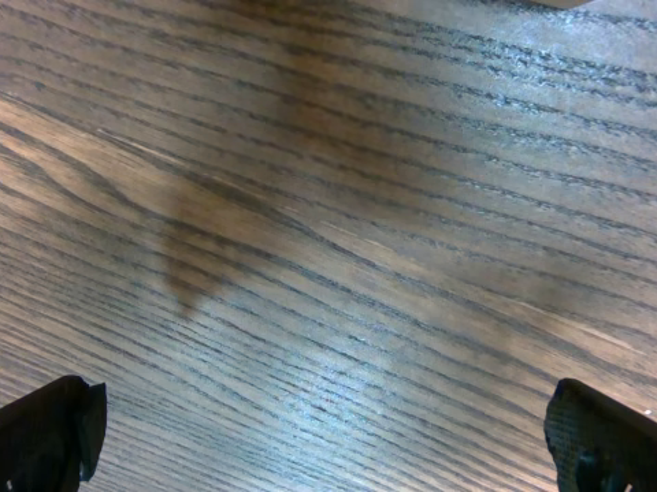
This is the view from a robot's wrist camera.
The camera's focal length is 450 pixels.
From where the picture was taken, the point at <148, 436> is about 0.135 m away.
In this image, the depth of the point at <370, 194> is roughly 0.105 m.
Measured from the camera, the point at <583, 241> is 0.105 m away.
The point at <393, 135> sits 0.100 m from the camera.
